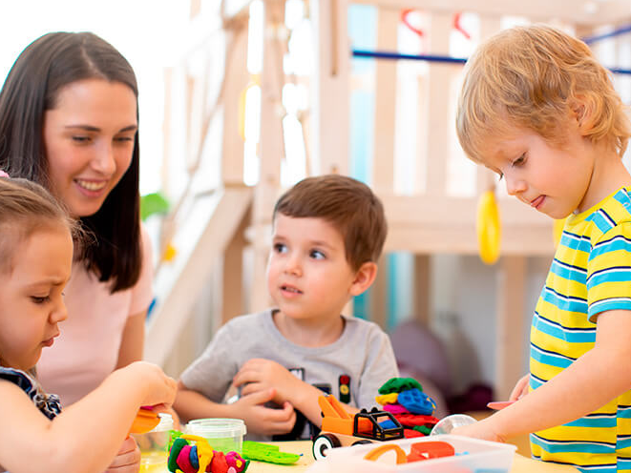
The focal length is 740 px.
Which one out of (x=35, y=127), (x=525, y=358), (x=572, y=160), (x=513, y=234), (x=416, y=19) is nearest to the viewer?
(x=572, y=160)

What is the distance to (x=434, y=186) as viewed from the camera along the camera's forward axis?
2253 millimetres

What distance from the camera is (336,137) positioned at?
1834mm

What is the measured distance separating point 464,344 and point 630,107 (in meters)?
2.46

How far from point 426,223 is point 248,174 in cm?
83

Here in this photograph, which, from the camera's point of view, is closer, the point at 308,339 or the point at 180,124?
the point at 308,339

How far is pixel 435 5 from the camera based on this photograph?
2273mm

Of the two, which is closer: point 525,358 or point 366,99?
point 525,358

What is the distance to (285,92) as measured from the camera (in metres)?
2.17

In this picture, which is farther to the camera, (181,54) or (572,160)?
(181,54)

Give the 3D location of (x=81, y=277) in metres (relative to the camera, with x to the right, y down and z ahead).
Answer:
(-0.40, 0.07, 1.30)

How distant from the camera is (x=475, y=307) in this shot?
10.5ft

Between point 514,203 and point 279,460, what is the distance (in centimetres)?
164

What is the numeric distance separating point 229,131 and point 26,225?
5.92 feet

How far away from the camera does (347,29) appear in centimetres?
187

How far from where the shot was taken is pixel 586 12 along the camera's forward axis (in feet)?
8.06

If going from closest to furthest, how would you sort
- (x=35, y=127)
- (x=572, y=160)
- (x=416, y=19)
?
(x=572, y=160), (x=35, y=127), (x=416, y=19)

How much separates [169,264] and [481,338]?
139cm

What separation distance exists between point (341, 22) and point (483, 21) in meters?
0.71

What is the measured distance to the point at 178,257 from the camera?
2366 mm

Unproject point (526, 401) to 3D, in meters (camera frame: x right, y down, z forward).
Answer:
(0.22, 0.17, 0.75)

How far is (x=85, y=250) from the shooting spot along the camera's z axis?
1263mm

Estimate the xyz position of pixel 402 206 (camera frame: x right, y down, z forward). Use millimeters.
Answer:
(257, -89, 2173)
